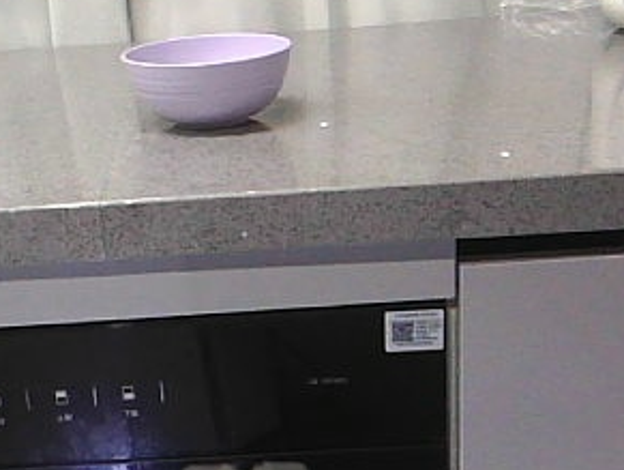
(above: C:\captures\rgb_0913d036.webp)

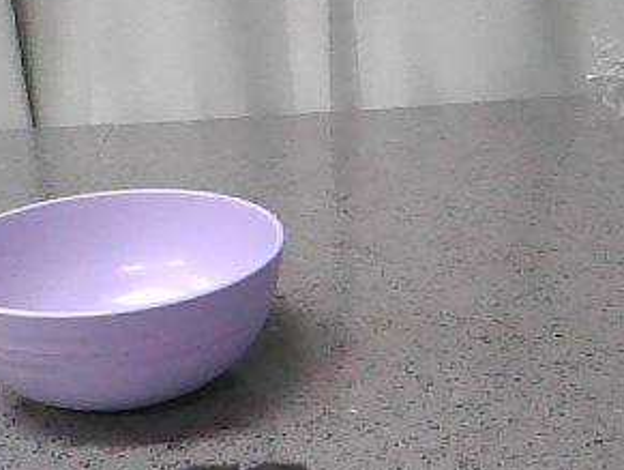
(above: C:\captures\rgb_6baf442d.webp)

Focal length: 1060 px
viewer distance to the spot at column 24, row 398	0.404 m
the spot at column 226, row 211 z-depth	0.440 m
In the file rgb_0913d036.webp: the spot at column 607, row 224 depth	0.672 m
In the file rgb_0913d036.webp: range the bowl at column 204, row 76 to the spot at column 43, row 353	0.228 m
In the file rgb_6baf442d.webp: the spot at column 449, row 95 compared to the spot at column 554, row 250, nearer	the spot at column 554, row 250
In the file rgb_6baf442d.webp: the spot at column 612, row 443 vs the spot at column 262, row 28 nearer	the spot at column 612, row 443
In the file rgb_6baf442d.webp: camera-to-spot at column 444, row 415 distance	0.383 m
